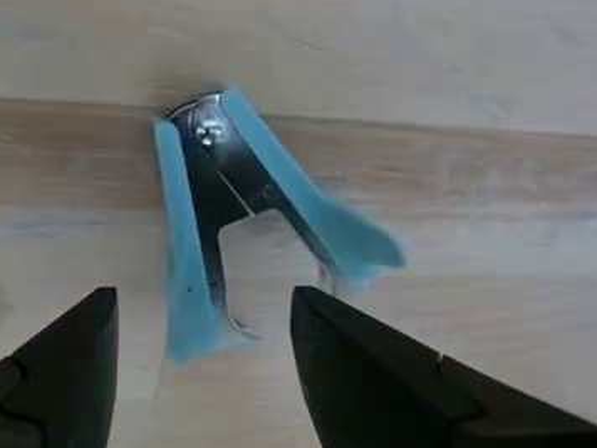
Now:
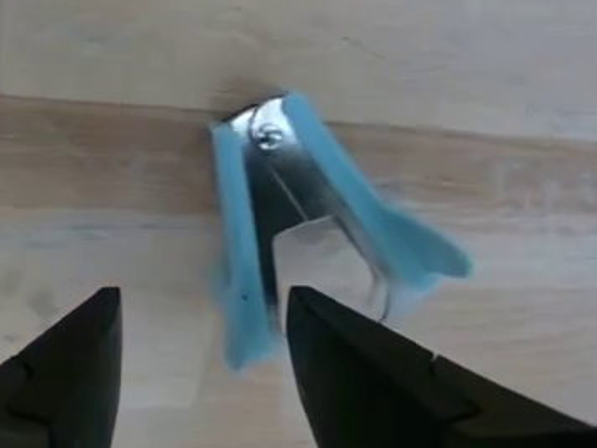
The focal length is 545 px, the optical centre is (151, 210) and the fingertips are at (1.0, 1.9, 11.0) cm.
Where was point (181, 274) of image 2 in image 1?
[132, 269]
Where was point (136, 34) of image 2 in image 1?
[73, 33]
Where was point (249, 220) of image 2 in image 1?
[191, 215]
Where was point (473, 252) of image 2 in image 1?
[413, 243]
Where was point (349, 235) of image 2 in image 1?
[295, 228]
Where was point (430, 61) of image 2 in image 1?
[367, 55]
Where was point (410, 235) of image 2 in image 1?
[349, 227]
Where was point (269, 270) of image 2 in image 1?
[214, 264]
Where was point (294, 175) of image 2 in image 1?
[235, 169]
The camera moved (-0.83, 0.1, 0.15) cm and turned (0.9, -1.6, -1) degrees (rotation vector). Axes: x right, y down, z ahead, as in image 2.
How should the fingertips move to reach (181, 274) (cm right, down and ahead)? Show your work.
Match in image 1: (132, 269)
Lens distortion: small
Without the rotation = (132, 269) rotated by (-0.9, 1.6, 1) degrees = (146, 277)
Disparity in x = 146 - 181 = -35 px
Pixels from centre = 146 - 151 = -5 px
Depth = (focal length * move right - pixels from centre * move ahead) / disparity = (545 * (-0.83) - (-5) * 0.15) / (-35) = (-452.35 - (-0.75)) / (-35) = -451.6 / (-35) = 12.9 cm
Right of the camera = (x - centre x) * depth / focal length = (181 - 151) * 12.9 / 545 = 0.7 cm
Down from the camera = (y - centre y) * depth / focal length = (274 - 210) * 12.9 / 545 = 1.5 cm
Offset = (right, down, depth) - fingertips = (0.7, 1.5, 12.9) - (1.0, 1.9, 11.0) = (-0.3, -0.4, 1.9) cm
Between the fingers? no
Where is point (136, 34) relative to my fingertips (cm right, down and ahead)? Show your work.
Match in image 1: (73, 33)
Lens distortion: small
Without the rotation = (73, 33) rotated by (-0.9, 1.6, 1) degrees = (92, 42)
Disparity in x = 92 - 136 = -44 px
Pixels from centre = 92 - 151 = -59 px
Depth = (focal length * move right - pixels from centre * move ahead) / disparity = (545 * (-0.83) - (-59) * 0.15) / (-44) = (-452.35 - (-8.85)) / (-44) = -443.5 / (-44) = 10.1 cm
Right of the camera = (x - centre x) * depth / focal length = (136 - 151) * 10.1 / 545 = -0.3 cm
Down from the camera = (y - centre y) * depth / focal length = (34 - 210) * 10.1 / 545 = -3.3 cm
Offset = (right, down, depth) - fingertips = (-0.3, -3.3, 10.1) - (1.0, 1.9, 11.0) = (-1.3, -5.2, -0.9) cm
Between the fingers? no
